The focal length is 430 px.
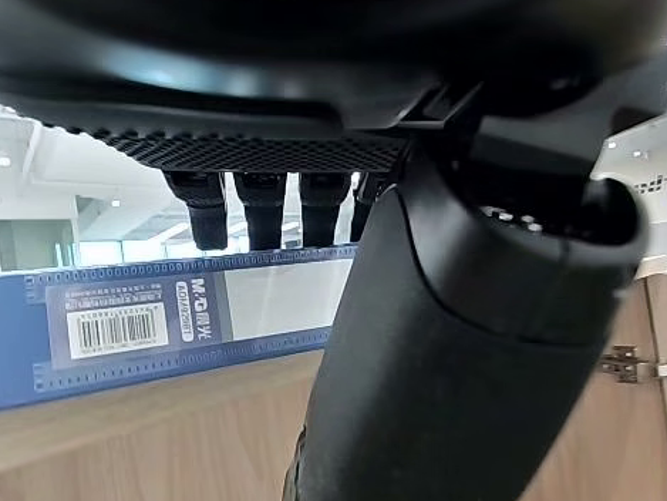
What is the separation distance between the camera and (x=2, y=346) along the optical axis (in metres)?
0.123

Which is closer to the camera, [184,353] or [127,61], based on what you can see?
[127,61]

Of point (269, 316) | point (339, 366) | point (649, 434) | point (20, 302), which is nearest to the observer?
point (339, 366)

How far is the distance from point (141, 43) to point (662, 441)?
639 millimetres

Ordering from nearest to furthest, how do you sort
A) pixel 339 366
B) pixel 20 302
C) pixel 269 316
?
pixel 339 366, pixel 20 302, pixel 269 316

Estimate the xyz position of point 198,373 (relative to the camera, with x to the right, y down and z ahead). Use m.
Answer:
(-0.047, 0.042, 0.146)

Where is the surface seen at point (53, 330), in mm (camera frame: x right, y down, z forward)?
(-87, 25, 129)

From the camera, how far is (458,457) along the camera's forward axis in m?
0.063

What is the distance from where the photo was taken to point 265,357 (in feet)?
0.518

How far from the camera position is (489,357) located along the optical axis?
5.6 cm

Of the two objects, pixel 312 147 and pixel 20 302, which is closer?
pixel 312 147

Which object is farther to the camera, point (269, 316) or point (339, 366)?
point (269, 316)

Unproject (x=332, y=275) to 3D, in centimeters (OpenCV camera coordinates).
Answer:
(-0.1, 1.0, 17.9)

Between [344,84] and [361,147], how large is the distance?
3.3 cm

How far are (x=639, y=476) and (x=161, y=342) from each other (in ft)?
1.946

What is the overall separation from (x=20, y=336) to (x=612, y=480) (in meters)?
0.620

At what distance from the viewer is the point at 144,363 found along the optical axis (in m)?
0.139

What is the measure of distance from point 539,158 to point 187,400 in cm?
12.8

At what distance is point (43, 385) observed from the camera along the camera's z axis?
125 millimetres

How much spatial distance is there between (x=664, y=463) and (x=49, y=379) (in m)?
0.619

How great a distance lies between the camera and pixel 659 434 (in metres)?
0.503

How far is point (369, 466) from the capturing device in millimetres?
67

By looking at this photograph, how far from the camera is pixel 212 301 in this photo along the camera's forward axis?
0.154 meters
